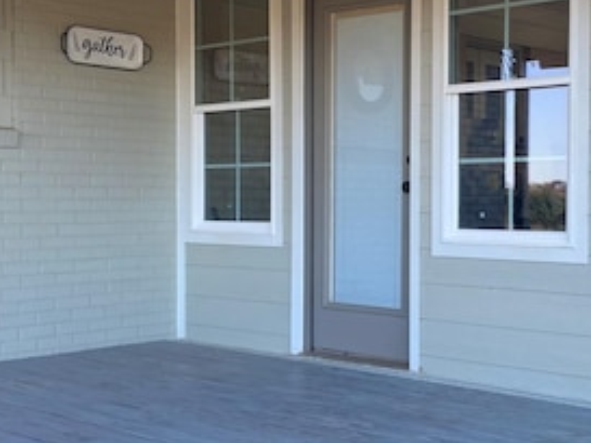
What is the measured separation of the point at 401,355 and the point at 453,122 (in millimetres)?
1211

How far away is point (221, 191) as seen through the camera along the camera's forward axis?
5.94 meters

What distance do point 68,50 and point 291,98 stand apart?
1.30m

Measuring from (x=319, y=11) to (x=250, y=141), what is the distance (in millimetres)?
878

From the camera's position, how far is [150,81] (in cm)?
603

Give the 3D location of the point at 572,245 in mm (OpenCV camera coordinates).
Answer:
(1178, 101, 4067)

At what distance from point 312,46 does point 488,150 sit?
4.40 ft

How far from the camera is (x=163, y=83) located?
6.10 meters

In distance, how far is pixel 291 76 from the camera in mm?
5400

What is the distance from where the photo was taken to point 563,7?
13.6 ft

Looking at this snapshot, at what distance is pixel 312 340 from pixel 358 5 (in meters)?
1.82

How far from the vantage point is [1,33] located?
17.7 feet

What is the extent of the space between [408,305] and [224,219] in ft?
4.92

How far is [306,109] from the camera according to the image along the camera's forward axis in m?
5.35

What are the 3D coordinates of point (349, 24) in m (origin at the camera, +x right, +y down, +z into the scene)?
(0.29, -1.06, 5.24)

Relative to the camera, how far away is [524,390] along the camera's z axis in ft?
13.9

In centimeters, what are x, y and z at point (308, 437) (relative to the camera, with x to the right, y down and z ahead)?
(5, 78, 356)

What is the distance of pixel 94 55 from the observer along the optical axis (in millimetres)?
5744
